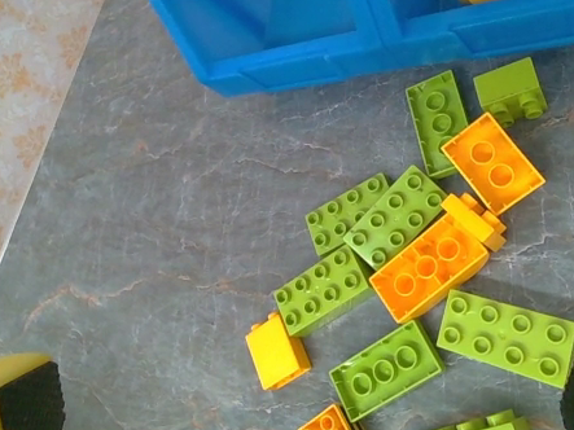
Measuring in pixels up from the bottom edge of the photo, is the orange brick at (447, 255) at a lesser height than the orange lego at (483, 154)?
Yes.
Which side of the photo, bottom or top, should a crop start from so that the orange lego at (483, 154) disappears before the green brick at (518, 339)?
Top.
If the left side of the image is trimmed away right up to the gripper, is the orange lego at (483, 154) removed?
No.
